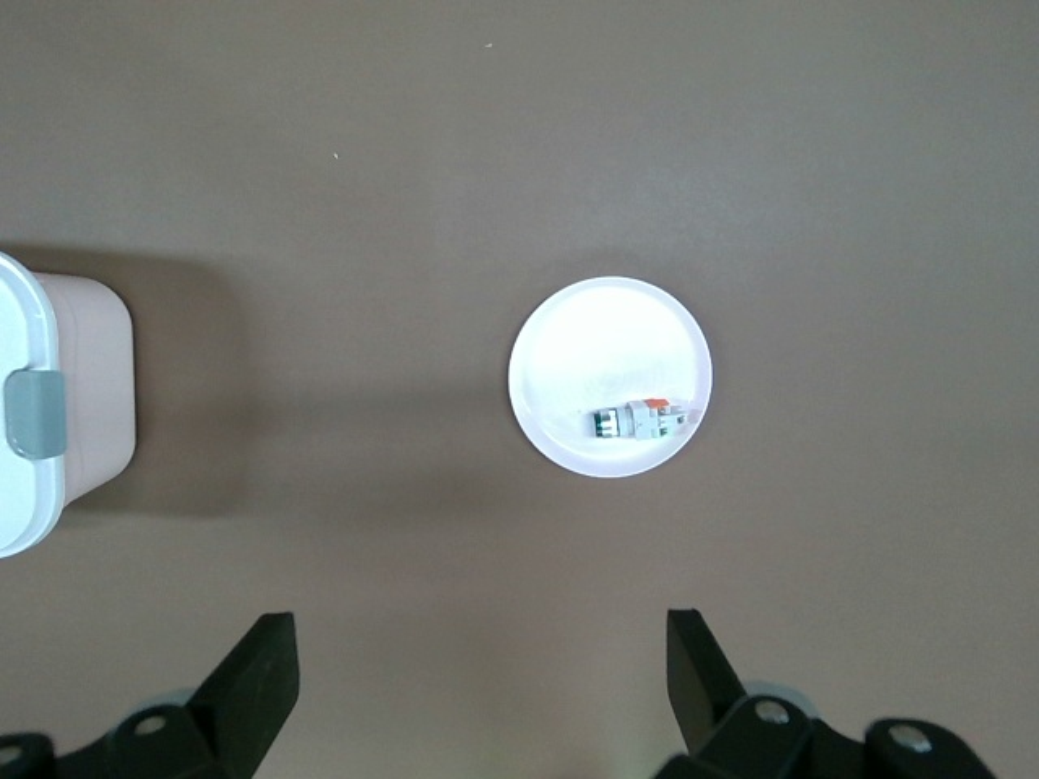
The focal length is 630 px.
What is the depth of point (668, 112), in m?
0.553
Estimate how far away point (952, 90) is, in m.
0.544
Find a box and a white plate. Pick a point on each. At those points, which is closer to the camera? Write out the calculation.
Box: pixel (41, 406), depth ≈ 45.0 cm
White plate: pixel (570, 365), depth ≈ 58.8 cm
Compare the depths: 45.0 < 58.8
Closer: box
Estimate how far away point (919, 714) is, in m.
0.637
